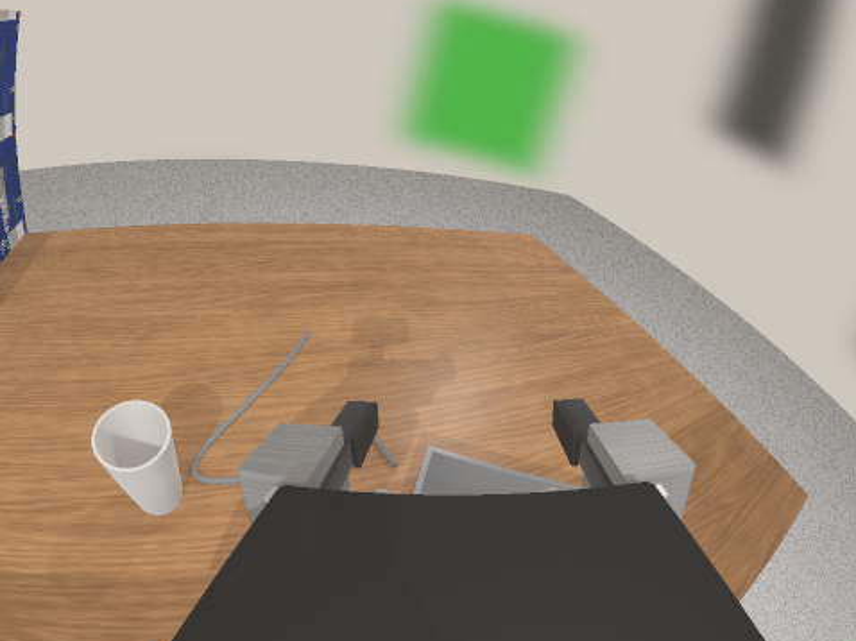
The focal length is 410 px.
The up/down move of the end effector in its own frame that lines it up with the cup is 91 mm down.
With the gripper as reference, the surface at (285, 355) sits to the left.
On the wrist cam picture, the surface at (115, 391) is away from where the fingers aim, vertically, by 76 mm down.
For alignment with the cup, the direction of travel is left.
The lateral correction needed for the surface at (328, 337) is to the left.
